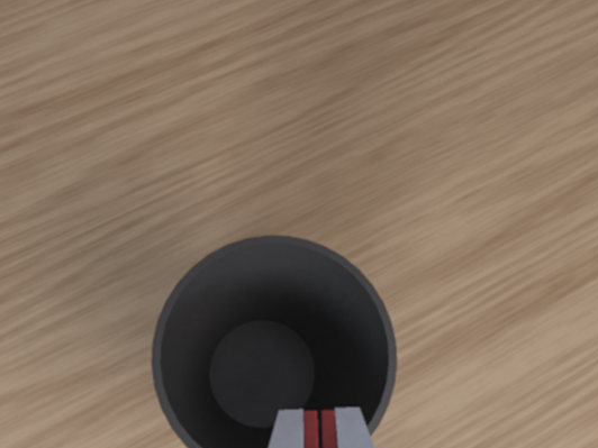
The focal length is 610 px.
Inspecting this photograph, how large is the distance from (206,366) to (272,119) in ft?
0.48

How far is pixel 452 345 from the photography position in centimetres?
32.7

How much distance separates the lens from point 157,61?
35.9cm

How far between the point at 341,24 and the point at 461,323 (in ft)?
0.64

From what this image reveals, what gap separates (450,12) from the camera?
0.39 meters

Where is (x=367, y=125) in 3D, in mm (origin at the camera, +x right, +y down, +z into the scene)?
(40, -58, 361)

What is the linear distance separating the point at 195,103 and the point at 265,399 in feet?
0.56

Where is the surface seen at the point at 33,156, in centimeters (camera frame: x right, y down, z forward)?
(-14.6, -3.7, 33.4)

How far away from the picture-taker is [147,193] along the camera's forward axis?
334 mm

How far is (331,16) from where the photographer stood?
0.38 metres

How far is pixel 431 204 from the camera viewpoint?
0.35 m

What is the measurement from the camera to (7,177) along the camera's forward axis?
12.94 inches

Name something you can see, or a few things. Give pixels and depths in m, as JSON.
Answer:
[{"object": "cup", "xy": [269, 348], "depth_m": 0.312}]

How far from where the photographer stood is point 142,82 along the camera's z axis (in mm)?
354
